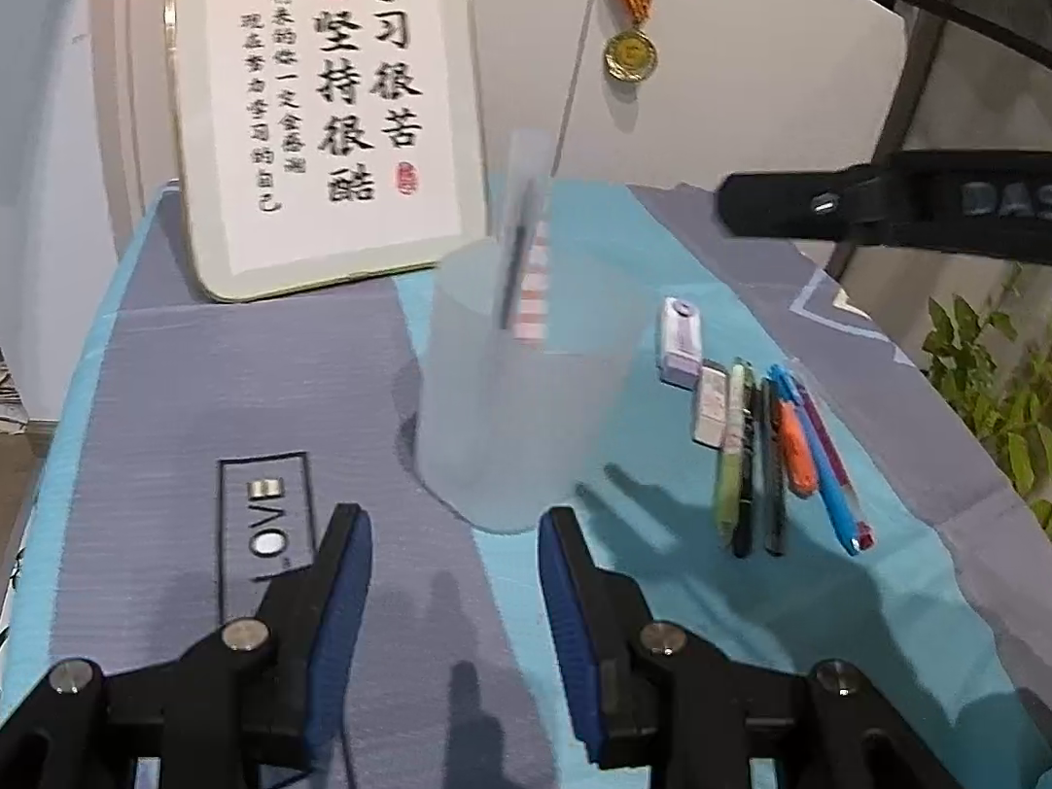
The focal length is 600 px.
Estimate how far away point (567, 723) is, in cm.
17.4
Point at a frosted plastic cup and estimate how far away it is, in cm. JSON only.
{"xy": [509, 420], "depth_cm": 19.6}
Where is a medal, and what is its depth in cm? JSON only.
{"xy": [629, 51], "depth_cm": 61.1}
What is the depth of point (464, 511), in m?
0.234
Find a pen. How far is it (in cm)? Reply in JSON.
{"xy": [845, 526], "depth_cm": 25.0}
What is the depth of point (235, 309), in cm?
31.8
